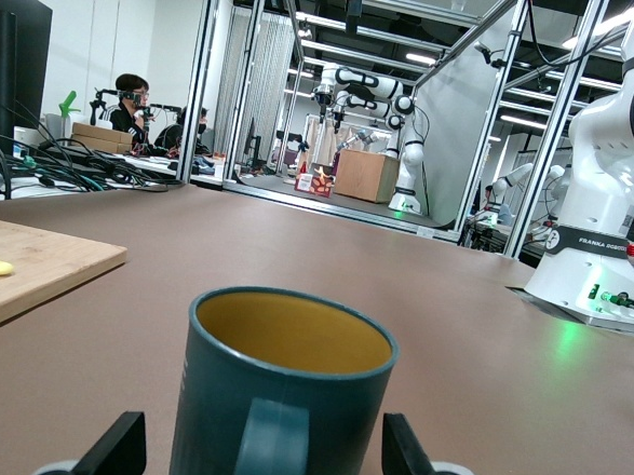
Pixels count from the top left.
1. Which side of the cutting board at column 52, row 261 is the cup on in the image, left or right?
right
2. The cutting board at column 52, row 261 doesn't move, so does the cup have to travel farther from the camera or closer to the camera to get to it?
farther
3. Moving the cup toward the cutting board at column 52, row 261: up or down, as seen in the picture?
up
